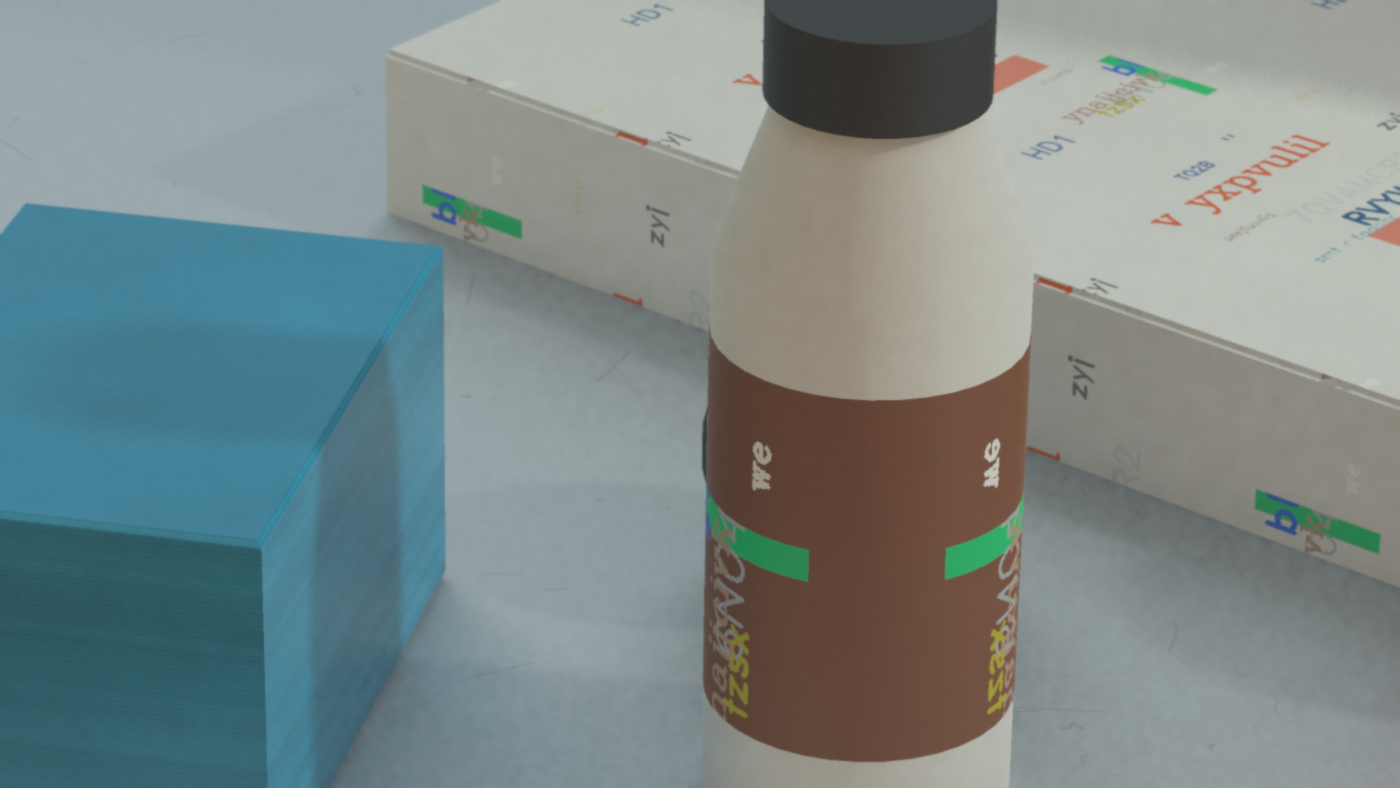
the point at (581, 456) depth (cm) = 81
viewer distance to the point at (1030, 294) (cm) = 69
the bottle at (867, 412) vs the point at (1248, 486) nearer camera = bottle at (867, 412)
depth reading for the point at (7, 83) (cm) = 94
